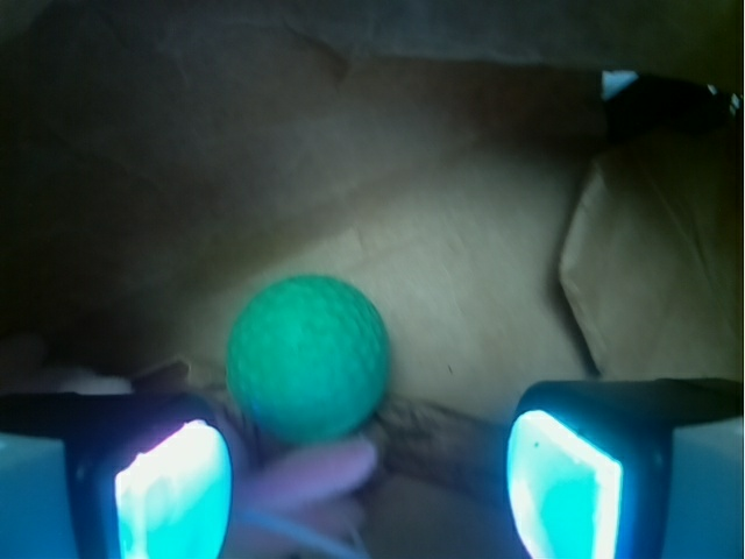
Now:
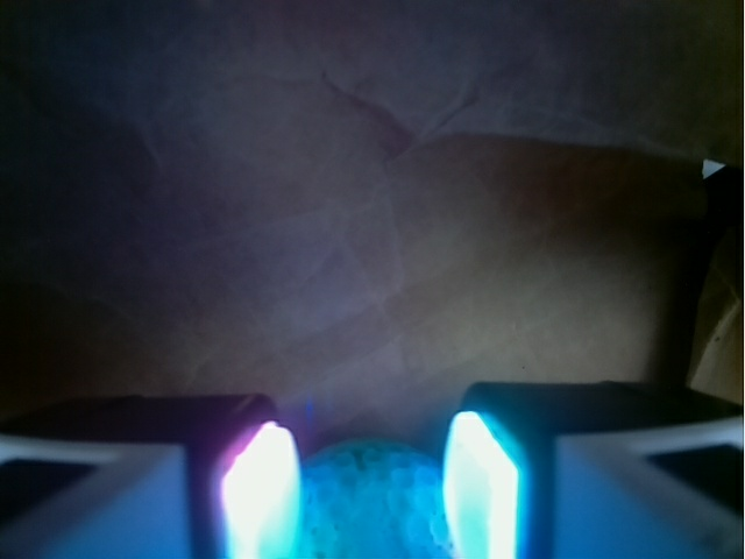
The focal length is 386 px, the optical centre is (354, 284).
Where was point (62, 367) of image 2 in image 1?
[121, 224]
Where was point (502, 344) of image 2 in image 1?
[435, 229]
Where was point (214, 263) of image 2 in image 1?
[221, 155]
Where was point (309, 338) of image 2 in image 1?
[290, 220]
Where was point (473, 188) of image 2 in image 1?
[407, 107]
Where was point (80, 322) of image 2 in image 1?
[135, 189]
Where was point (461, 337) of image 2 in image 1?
[404, 223]
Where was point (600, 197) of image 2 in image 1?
[513, 117]
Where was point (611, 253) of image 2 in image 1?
[526, 162]
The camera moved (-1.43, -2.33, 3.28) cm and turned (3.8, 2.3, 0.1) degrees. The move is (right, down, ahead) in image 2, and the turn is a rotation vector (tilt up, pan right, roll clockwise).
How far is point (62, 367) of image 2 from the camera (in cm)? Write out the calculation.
Same point in image 1: (121, 224)
Lens distortion: too large to triangulate
Depth by eye ≈ 6.2 cm
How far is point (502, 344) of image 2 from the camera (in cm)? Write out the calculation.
Same point in image 1: (435, 229)
Lens distortion: small
Without the rotation = (435, 229) rotated by (-3.8, -2.3, -0.1) degrees = (418, 255)
Disparity in y = 255 − 344 = -89 px
Pixels from centre = 255 − 284 = -29 px
Depth = (focal length × move down − pixels from centre × move ahead) ÷ disparity = (386 × (-2.33) − (-29) × 3.28) ÷ (-89) = (-899.38 − (-95.12)) ÷ (-89) = -804.26 ÷ (-89) = 9.0 cm
